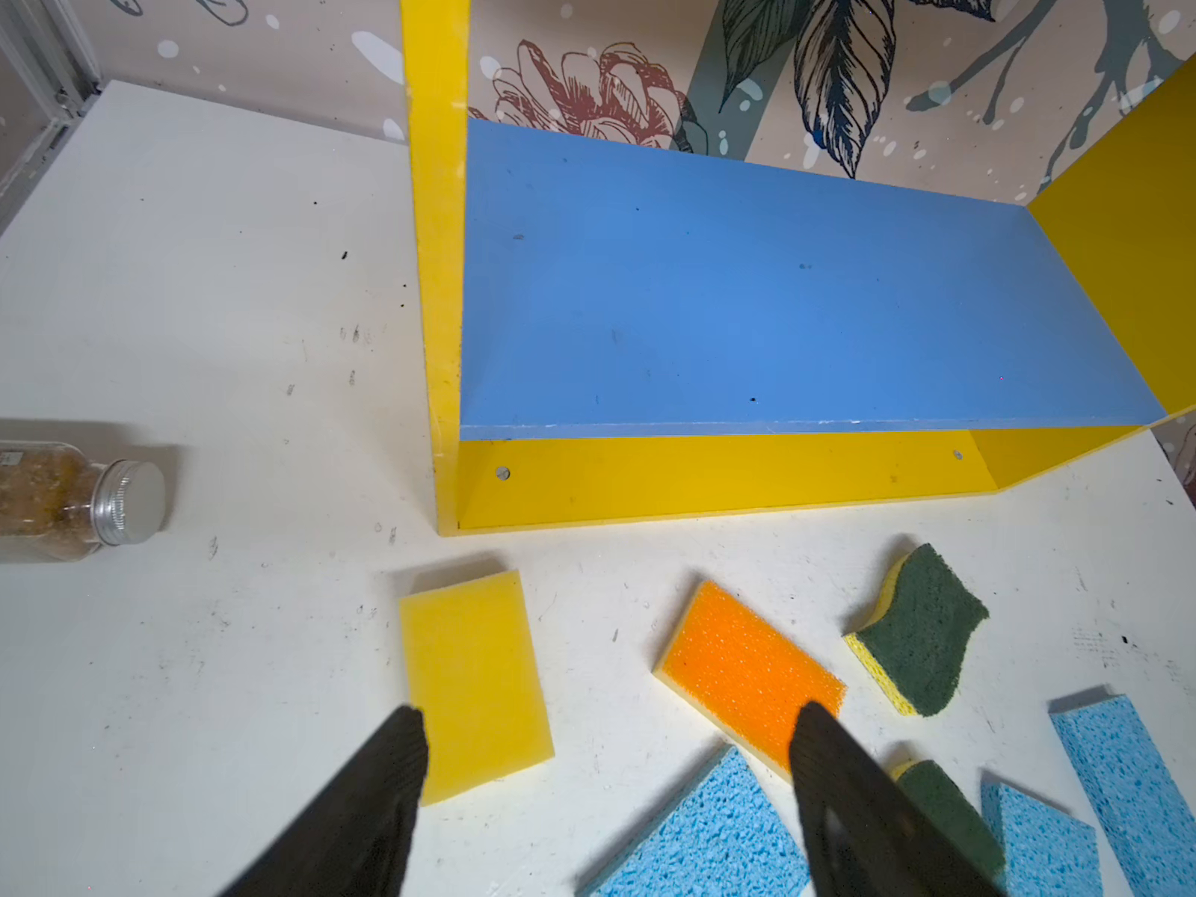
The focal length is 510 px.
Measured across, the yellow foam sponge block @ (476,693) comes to 2.7 inches.
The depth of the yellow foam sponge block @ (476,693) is 11.0 inches.
